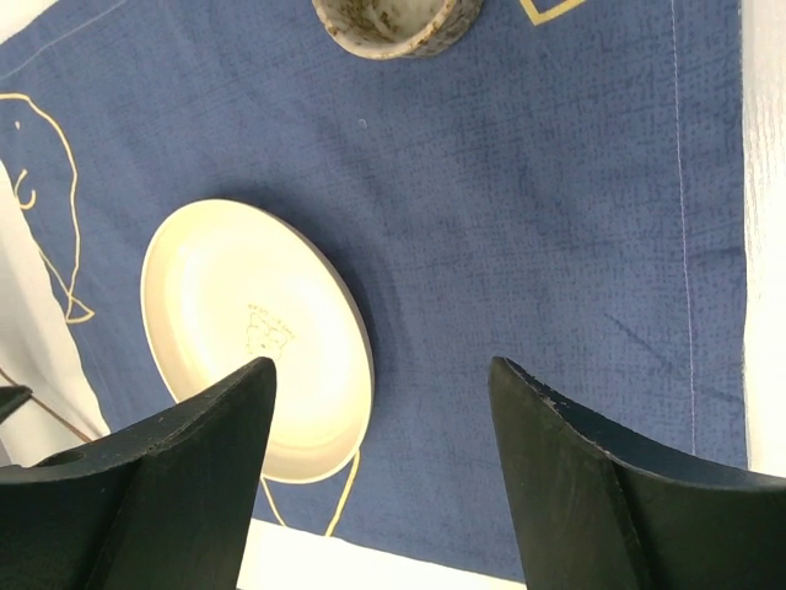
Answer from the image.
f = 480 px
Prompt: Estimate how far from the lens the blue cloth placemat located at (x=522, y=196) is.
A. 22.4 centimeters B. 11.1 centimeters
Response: A

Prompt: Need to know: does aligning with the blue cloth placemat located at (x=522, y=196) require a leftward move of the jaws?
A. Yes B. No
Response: B

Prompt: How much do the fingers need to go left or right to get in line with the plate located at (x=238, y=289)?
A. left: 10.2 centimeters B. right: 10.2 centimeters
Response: A

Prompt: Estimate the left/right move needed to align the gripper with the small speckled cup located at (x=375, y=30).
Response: Left: 0.4 centimeters.

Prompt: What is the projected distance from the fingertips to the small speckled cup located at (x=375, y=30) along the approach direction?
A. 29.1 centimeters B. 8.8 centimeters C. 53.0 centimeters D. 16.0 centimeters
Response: D

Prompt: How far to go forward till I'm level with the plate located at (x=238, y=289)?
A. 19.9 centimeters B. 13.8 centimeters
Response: B

